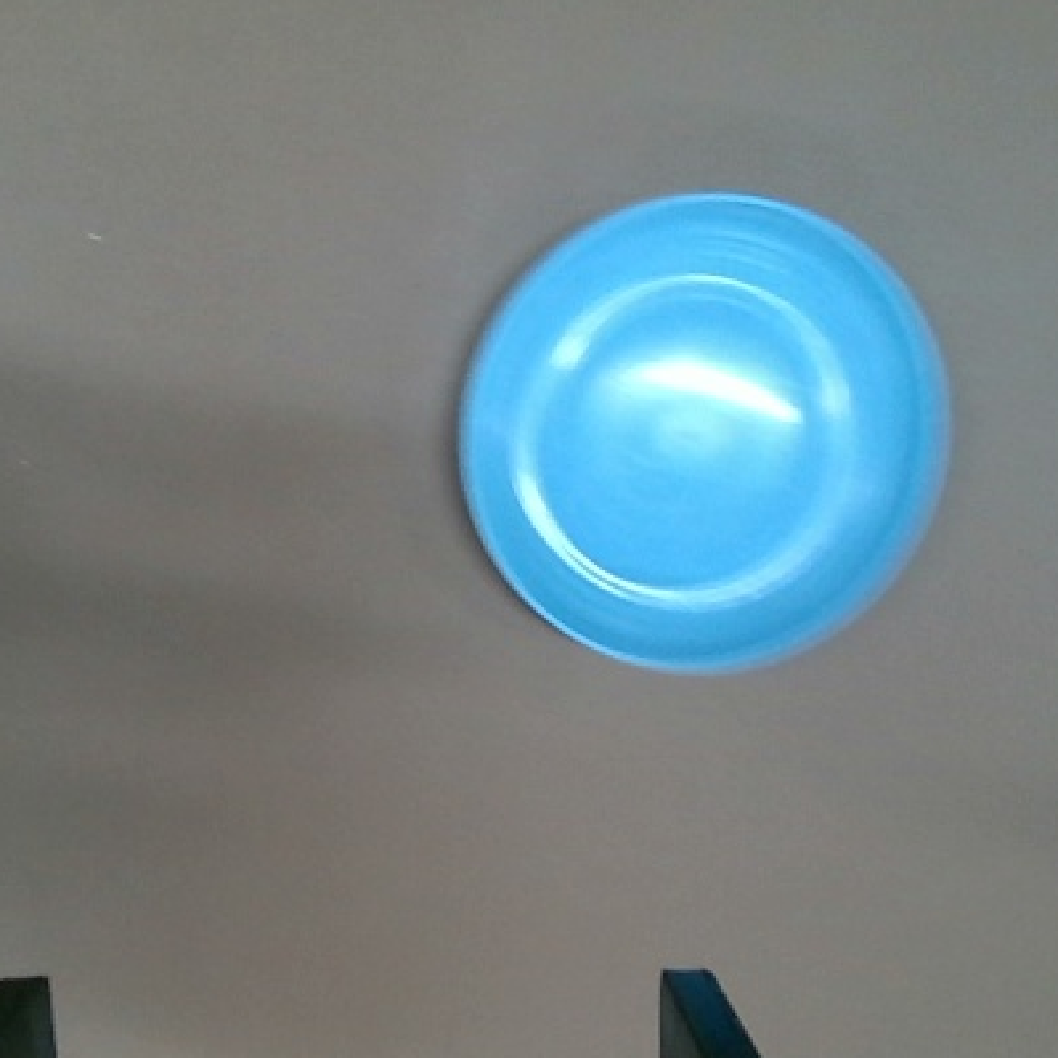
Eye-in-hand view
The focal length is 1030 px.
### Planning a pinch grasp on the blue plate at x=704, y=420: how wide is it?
approximately 0.200 m

